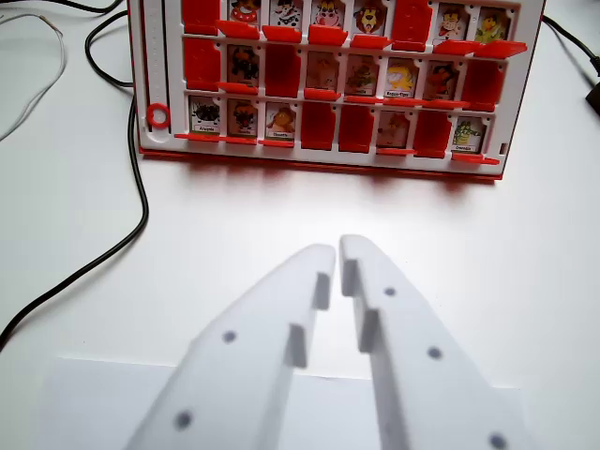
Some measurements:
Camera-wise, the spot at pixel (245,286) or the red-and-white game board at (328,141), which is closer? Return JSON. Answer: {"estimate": "spot at pixel (245,286)"}
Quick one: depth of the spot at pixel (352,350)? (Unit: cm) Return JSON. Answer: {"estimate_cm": 21.7}
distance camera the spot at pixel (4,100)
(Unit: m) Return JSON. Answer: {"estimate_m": 0.307}
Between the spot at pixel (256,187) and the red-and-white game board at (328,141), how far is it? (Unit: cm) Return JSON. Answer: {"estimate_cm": 7.2}
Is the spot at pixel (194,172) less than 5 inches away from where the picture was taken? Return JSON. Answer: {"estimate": false}
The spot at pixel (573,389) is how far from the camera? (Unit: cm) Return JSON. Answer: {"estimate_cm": 20.9}
